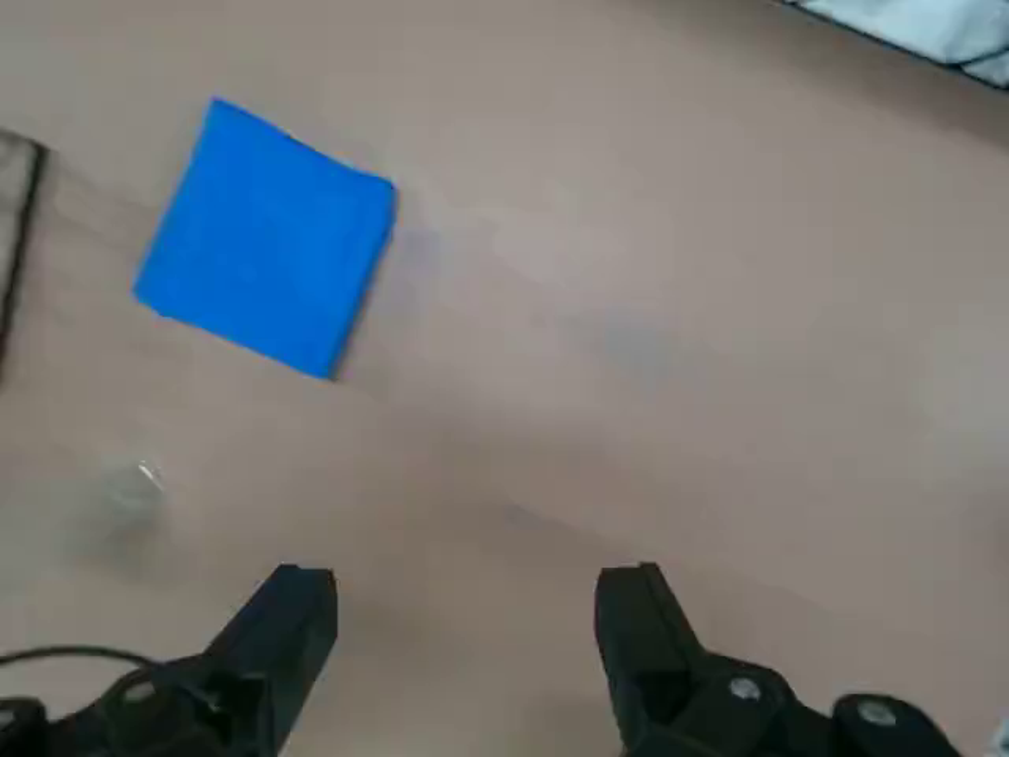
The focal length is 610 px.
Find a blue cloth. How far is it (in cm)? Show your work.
Pixel: (271, 237)
Endpoints: (173, 200), (366, 281)
Size in pixels = √((366 - 173)² + (281 - 200)²) = 209 px
Actual size ≈ 17.3 cm
Depth = focal length × actual size / size in pixels = 610 × 17.3 / 209 = 50.5 cm
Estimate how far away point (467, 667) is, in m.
0.597
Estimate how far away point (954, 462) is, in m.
0.578
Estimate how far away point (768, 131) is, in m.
0.545
